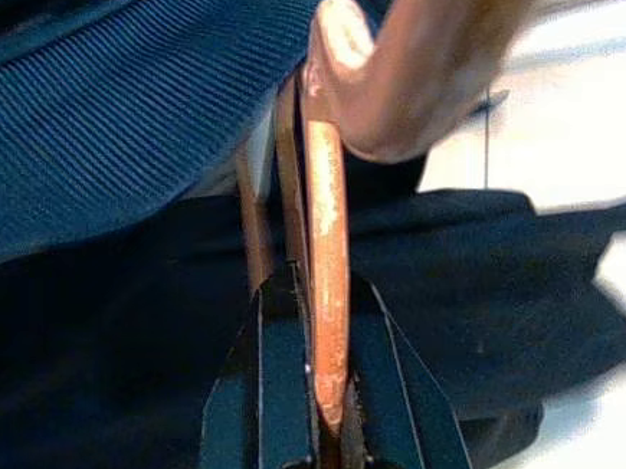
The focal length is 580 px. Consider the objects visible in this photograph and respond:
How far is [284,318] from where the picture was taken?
0.267 feet

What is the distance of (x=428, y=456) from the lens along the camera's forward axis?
0.069 meters

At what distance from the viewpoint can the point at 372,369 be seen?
0.077 meters

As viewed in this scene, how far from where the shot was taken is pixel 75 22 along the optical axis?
0.098 m

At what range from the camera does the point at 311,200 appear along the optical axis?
0.080 meters

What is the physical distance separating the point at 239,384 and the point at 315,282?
1.6 cm

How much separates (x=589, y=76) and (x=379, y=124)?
0.804 meters

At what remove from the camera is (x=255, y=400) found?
0.071 m

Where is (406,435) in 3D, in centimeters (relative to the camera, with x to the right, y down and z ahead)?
(1.1, 2.3, 7.0)

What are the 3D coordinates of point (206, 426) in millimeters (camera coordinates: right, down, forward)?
(-13, 23, 71)

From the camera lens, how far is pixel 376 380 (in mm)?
76

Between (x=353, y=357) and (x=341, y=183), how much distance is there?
25mm

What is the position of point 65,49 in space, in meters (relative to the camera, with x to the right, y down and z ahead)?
(-0.043, -0.032, 0.097)

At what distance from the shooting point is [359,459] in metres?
0.070

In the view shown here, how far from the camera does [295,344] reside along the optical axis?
7.7 cm

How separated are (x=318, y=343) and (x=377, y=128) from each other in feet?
0.092

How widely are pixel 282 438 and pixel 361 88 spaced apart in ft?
0.131
